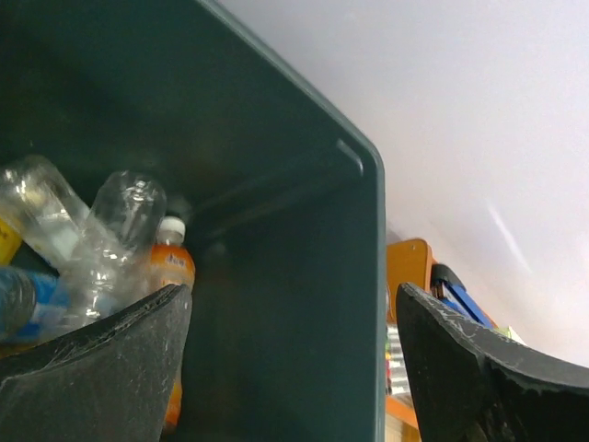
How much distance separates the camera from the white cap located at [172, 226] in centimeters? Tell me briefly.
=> The depth is 46.1 centimeters.
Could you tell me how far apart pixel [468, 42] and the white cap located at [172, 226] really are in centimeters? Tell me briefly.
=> Just about 34.9 centimeters.
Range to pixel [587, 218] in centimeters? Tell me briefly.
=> The depth is 40.5 centimeters.
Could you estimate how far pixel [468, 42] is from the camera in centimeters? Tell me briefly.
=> I'd say 29.5 centimeters.
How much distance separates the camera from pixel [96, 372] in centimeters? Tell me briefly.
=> I'd estimate 8.4 centimeters.
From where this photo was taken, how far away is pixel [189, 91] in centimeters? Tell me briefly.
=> I'd say 29.1 centimeters.
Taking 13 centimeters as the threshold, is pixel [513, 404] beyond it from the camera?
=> no
